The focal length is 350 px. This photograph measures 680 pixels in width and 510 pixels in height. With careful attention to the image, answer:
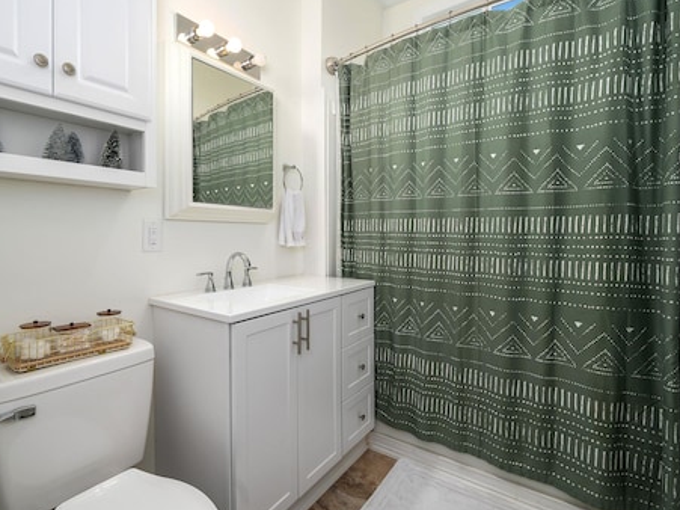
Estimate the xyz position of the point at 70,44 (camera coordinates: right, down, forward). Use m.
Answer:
(-0.77, -0.60, 0.91)

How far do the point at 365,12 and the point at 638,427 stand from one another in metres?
2.59

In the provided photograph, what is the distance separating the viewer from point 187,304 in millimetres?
1224

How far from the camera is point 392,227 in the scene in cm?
188

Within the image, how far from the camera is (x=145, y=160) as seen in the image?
44.4 inches

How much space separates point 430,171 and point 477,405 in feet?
3.72

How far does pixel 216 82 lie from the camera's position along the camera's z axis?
1472 millimetres

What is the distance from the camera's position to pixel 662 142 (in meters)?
1.31

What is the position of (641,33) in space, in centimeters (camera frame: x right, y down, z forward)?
(108, -81, 133)

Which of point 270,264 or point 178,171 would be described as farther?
point 270,264

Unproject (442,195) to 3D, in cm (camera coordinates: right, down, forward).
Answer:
(49, -30, 173)

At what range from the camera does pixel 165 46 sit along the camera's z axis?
1339 mm

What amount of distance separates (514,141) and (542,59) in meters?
0.34

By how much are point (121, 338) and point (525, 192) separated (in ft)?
5.42

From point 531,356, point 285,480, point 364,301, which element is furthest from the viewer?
point 364,301

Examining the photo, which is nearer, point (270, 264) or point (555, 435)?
point (555, 435)

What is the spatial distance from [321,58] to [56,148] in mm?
1476

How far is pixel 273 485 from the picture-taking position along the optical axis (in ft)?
4.15

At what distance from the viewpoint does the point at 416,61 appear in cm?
179

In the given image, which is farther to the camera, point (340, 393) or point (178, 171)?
point (340, 393)

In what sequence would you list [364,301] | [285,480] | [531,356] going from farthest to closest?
[364,301] → [531,356] → [285,480]

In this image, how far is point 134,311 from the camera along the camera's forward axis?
4.19ft

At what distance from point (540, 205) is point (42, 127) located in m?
1.84
